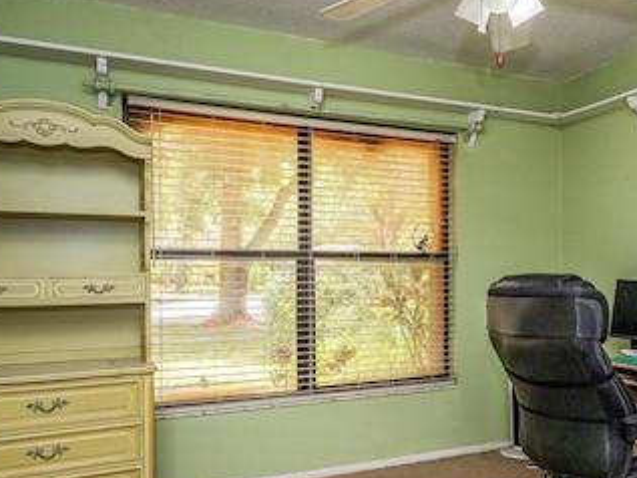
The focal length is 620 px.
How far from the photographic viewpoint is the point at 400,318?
152 inches

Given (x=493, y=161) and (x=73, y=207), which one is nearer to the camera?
(x=73, y=207)

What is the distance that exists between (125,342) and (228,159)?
1.10 meters

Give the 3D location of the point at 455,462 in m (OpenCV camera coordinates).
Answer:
(0.85, 1.40, 3.65)

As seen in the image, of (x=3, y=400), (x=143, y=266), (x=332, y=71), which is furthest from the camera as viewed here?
(x=332, y=71)

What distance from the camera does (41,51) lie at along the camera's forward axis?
317 cm

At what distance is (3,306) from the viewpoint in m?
2.81

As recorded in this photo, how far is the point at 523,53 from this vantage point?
12.3ft

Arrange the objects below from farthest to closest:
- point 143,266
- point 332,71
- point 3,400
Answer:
point 332,71 → point 143,266 → point 3,400

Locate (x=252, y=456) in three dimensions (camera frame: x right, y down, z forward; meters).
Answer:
(-0.35, 1.22, 3.44)

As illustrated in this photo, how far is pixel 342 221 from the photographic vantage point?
3.73 meters

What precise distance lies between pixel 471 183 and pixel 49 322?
2543 millimetres

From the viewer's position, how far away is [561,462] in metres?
2.24

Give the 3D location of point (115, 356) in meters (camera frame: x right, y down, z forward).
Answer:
(-0.97, 0.59, 3.21)

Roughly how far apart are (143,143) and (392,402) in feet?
6.64

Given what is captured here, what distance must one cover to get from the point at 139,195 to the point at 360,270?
1.29 m

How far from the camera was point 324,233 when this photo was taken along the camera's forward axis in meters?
3.69

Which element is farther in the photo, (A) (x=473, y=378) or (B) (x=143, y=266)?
(A) (x=473, y=378)

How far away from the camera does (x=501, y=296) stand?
2340 millimetres

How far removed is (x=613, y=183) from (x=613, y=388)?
2096 mm

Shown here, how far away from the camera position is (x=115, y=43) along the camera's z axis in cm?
340

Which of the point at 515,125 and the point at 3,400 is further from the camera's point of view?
the point at 515,125

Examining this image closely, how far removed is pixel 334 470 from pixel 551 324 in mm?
1953
